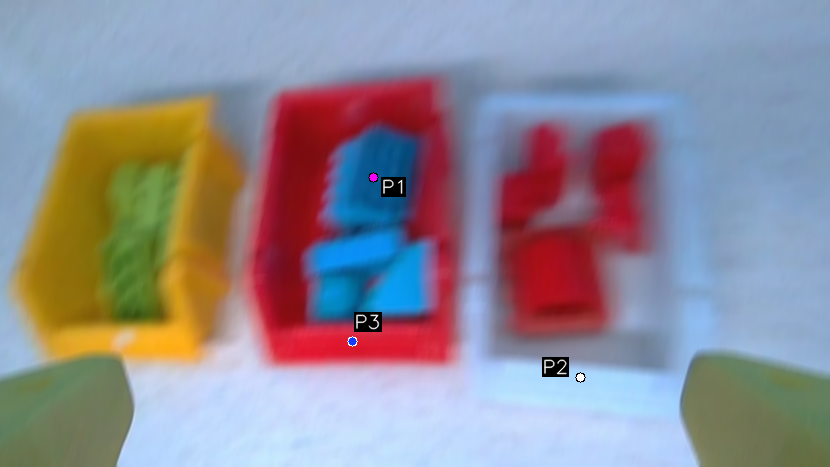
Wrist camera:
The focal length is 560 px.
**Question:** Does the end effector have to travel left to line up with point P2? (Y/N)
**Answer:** N.

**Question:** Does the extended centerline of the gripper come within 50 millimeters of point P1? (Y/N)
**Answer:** N.

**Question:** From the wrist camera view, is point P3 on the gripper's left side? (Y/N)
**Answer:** Y.

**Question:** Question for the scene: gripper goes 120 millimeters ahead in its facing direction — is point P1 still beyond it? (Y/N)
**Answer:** Y.

